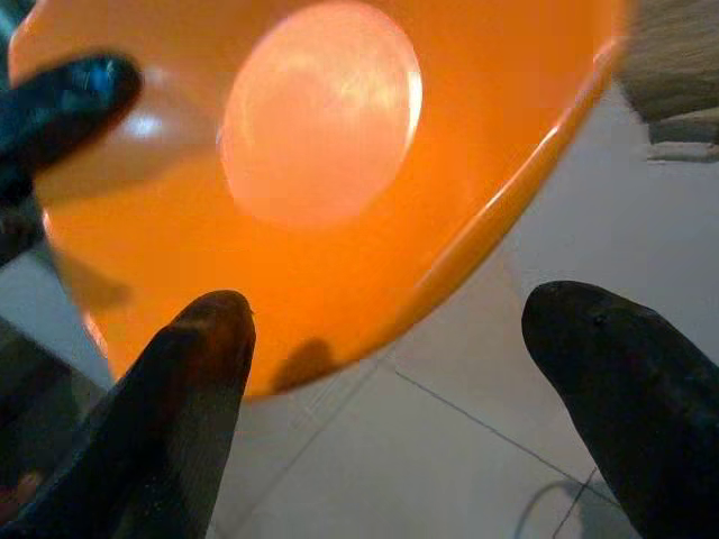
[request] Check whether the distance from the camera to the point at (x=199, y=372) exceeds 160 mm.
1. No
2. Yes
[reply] 1
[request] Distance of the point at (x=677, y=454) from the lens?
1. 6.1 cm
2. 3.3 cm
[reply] 1
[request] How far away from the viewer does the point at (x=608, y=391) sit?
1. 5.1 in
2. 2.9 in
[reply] 2
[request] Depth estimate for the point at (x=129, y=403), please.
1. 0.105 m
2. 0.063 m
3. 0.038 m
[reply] 2
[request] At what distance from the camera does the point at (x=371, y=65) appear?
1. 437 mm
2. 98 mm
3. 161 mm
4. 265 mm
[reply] 3
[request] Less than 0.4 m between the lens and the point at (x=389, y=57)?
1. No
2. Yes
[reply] 2
